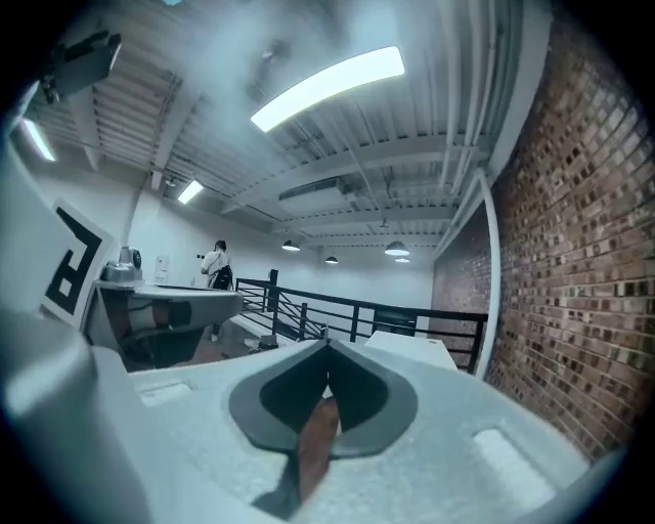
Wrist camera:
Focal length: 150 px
Which one is less deep in the scene, the point at (368, 143) or the point at (372, 293)?

the point at (368, 143)

Looking at this photo, what's the depth of the point at (339, 177)?

7.9ft

does the point at (224, 183) exceed 17ft in distance from the camera
(yes/no)

no

Depth of the point at (202, 316) from the viewer?

0.4ft

Where along the depth axis is the point at (325, 168), counting from the camera?

6.6ft

